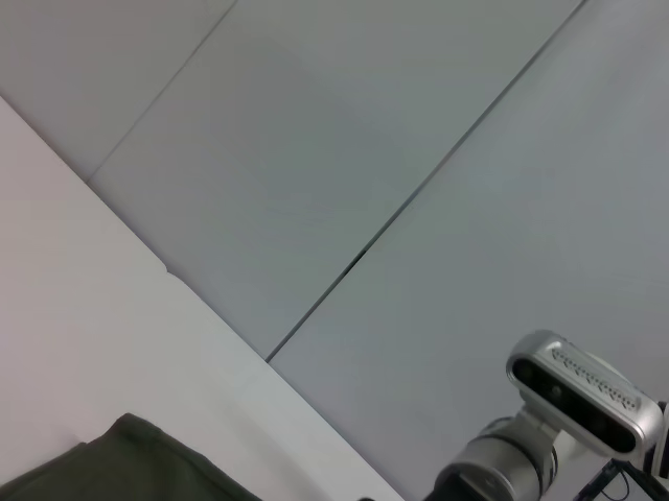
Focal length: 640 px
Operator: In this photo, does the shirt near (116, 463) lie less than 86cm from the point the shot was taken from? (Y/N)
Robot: Y.
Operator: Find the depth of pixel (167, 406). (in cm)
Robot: 52.9cm.
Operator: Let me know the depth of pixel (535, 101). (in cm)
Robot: 77.1cm.
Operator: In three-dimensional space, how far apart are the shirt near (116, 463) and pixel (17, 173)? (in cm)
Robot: 49.7cm.
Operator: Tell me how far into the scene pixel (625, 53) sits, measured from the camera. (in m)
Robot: 0.749m.
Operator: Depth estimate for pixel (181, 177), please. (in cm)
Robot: 87.9cm.
